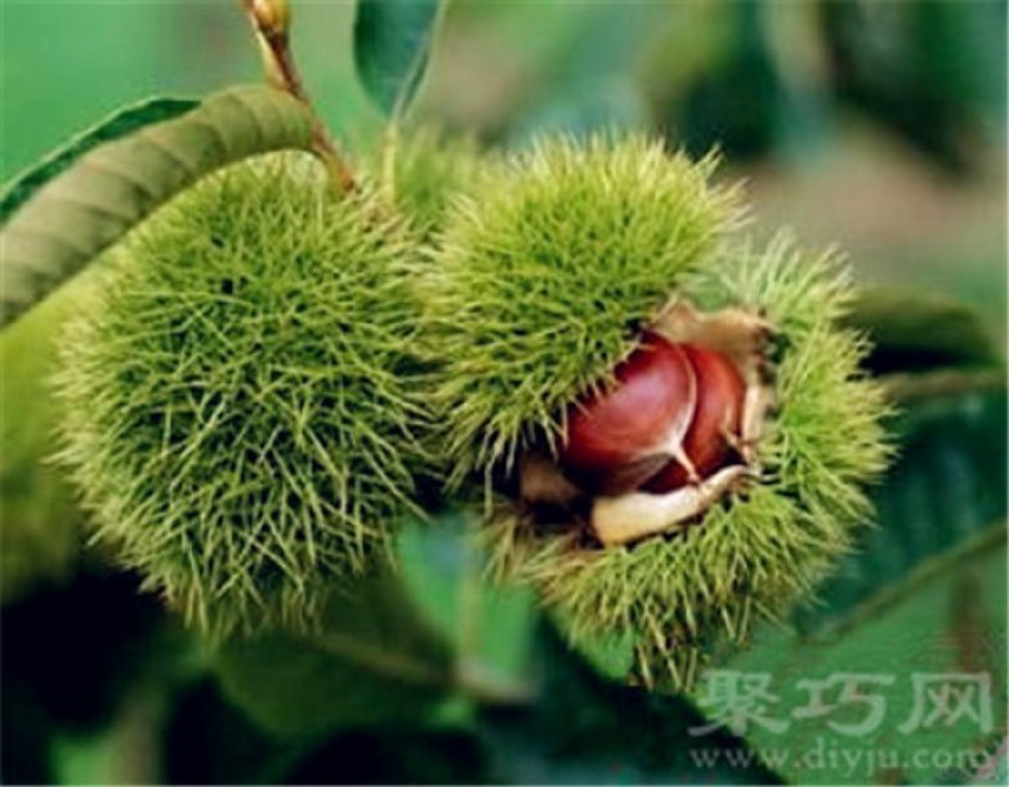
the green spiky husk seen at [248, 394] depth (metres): 0.602
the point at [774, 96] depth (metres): 0.847
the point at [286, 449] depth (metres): 0.605
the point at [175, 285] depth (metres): 0.607
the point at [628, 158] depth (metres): 0.619
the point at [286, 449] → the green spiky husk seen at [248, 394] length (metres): 0.011
